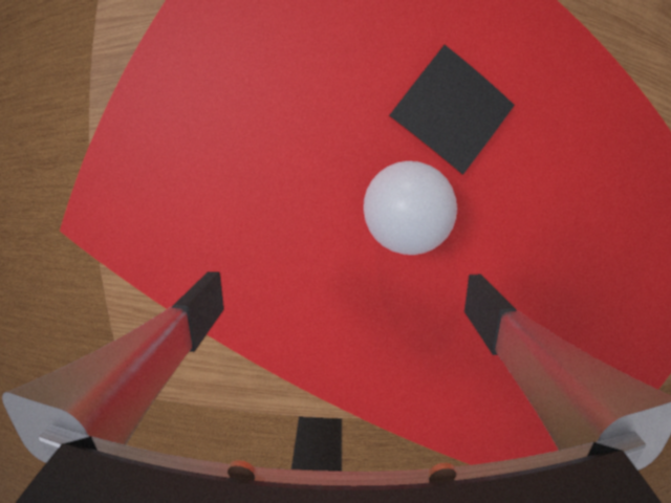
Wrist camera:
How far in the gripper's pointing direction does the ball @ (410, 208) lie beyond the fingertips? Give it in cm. 4.7
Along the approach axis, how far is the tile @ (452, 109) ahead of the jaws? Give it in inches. 3.9
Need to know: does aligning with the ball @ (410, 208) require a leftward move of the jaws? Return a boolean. false
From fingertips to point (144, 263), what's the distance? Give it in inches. 7.4
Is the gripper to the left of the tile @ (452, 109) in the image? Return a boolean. true
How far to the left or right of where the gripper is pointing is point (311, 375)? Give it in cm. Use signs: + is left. 2.6
